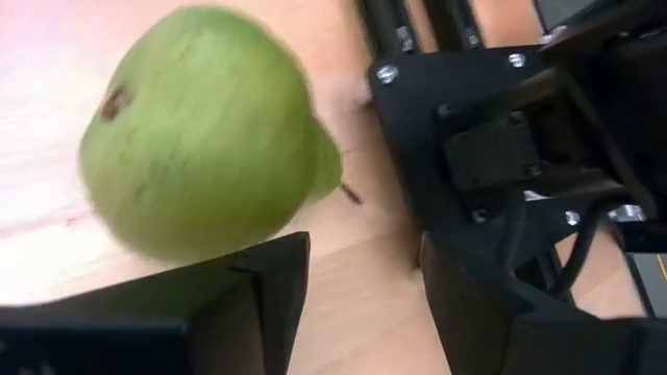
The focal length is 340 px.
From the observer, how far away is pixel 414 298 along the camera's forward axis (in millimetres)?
178

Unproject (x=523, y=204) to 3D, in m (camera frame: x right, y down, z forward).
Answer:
(0.089, 0.008, 0.156)

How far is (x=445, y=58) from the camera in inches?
7.24

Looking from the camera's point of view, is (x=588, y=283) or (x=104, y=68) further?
(x=588, y=283)

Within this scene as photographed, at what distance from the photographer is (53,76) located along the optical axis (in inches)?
5.14

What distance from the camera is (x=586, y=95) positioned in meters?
0.11

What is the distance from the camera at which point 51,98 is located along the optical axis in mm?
129

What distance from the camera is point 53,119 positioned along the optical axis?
0.13 meters

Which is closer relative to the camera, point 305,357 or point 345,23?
point 305,357

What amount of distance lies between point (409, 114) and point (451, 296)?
0.11 meters

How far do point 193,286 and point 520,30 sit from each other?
0.30 m

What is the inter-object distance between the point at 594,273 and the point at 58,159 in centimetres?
32.1

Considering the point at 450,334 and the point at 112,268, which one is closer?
the point at 450,334

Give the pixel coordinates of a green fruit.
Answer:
(203, 131)

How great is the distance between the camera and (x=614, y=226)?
0.26 metres

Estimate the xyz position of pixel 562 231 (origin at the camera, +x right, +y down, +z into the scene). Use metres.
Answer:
(0.141, 0.027, 0.205)

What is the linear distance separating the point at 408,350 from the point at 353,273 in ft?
0.16

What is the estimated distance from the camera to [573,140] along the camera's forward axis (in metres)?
0.13
